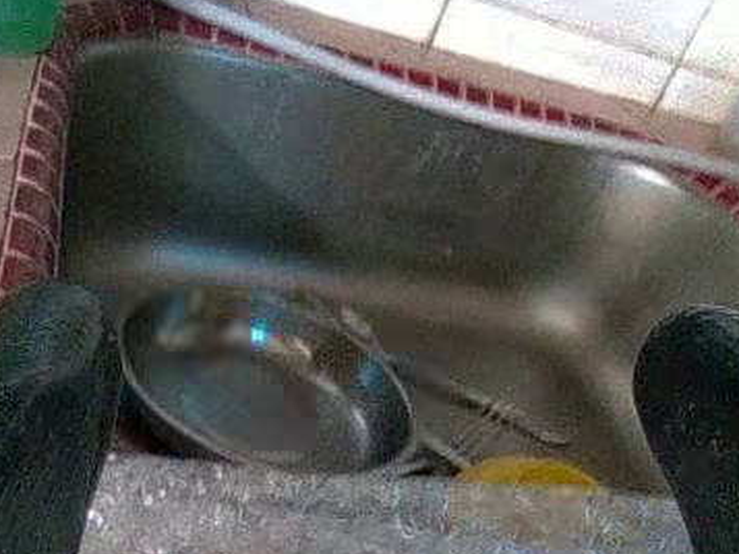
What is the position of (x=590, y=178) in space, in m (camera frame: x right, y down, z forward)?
(0.143, -0.063, 0.550)

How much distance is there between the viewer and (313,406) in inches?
18.53

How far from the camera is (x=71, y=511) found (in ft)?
0.272

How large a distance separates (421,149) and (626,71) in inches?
8.36

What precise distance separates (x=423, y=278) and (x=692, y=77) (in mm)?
272

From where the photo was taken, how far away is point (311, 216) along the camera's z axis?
20.33 inches

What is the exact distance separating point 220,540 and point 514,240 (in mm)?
446

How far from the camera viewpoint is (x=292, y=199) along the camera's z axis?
1.659 ft

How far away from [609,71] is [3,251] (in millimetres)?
510

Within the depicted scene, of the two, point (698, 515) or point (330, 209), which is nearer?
point (698, 515)

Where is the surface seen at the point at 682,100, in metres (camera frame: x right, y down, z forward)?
(0.241, -0.136, 0.658)

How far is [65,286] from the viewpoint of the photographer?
9.4cm

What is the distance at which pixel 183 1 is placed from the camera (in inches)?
17.13

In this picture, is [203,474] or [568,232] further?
[568,232]

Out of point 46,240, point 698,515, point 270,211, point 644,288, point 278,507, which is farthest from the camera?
point 644,288

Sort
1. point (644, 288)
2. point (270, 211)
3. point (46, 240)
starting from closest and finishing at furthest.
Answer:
1. point (46, 240)
2. point (270, 211)
3. point (644, 288)

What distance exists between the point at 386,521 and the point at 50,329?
9.8cm

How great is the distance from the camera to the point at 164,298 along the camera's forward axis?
478 mm

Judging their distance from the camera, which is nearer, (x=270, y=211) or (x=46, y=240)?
(x=46, y=240)

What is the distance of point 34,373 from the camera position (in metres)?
0.075

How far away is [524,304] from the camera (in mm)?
593

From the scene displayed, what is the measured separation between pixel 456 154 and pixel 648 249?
0.487 ft

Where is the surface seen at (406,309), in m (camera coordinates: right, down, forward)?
(0.024, 0.022, 0.564)
